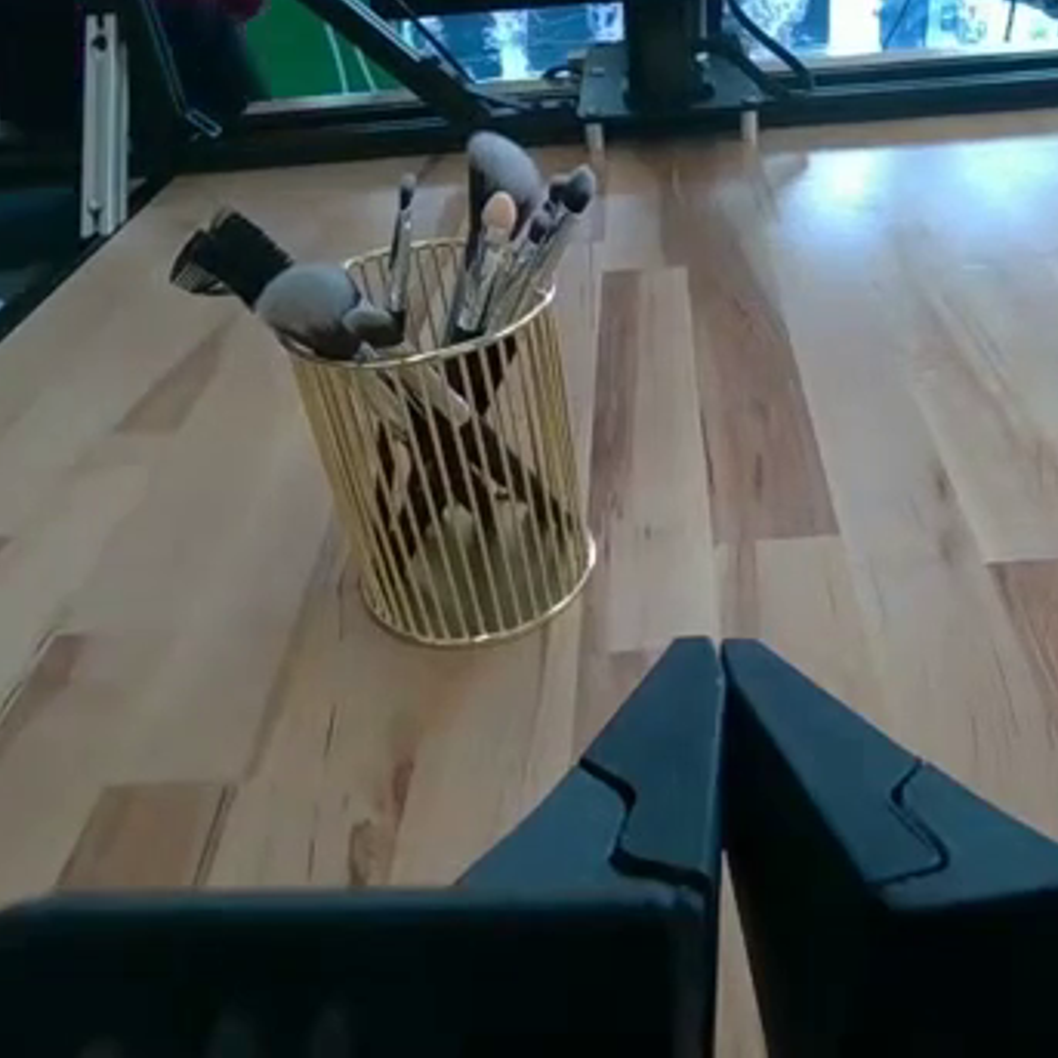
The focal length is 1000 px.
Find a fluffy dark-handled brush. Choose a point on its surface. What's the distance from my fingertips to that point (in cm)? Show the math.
Where the fingertips would meet: at (737, 677), depth ~ 10.9 cm
Fluffy dark-handled brush: at (229, 260), depth ~ 25.6 cm
Ahead = object depth - fingertip depth = 25.6 - 10.9 = 14.7 cm
Right of the fingertips ~ -11.6 cm
Down from the fingertips ~ -8.2 cm
Total distance = sqrt(ahead**2 + right**2 + down**2) = sqrt(14.7**2 + (-11.6)**2 + (-8.2)**2) = 20.4 cm
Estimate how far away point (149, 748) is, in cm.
29.0
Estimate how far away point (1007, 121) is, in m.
0.673
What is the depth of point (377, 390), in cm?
26.9
